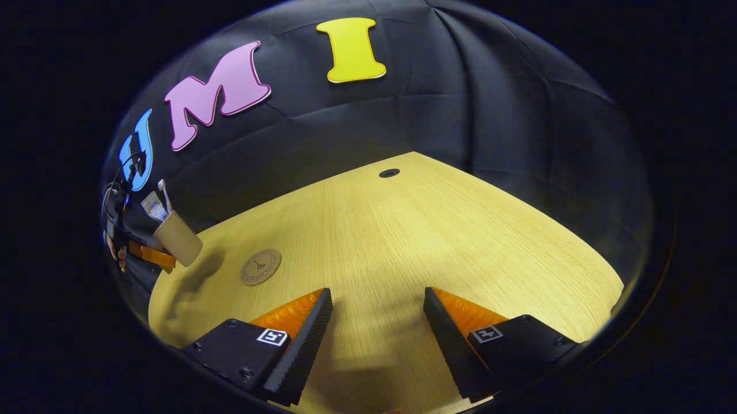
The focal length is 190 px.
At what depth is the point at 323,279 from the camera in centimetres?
20.1

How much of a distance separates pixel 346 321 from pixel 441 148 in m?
0.589

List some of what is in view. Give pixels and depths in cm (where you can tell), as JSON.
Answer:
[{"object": "cup", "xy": [178, 238]}, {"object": "coaster", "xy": [261, 267], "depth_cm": 24.6}, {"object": "wooden table", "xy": [403, 241], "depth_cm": 22.6}]

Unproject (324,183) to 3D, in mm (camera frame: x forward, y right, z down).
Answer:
(517, -131, -93)

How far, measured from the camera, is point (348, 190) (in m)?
0.424

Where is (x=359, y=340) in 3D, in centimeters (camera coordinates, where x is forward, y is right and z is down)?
(12.3, -0.9, 12.6)

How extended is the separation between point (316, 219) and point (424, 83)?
52.7cm

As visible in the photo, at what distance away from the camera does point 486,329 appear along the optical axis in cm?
6.1

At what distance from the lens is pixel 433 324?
4.16 inches

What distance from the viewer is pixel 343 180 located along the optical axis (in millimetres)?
493

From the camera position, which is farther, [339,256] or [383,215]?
[383,215]

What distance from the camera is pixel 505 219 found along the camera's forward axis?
198 mm

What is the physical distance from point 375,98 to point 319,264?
48.7 centimetres

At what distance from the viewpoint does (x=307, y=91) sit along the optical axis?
0.362 metres

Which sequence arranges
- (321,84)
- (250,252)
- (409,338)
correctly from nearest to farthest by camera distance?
(409,338), (250,252), (321,84)

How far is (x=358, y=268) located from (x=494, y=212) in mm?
203

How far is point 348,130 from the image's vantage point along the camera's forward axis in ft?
1.548

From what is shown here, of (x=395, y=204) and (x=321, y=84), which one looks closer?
(x=395, y=204)
